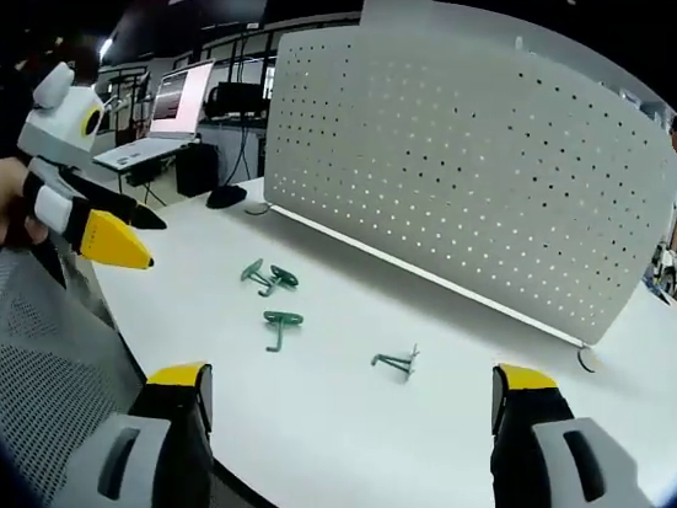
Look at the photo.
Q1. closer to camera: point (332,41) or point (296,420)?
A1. point (296,420)

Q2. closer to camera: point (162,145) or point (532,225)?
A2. point (532,225)

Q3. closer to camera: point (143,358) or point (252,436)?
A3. point (252,436)

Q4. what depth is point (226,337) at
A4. roughly 0.252 meters

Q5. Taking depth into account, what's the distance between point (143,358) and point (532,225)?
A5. roughly 0.493 meters

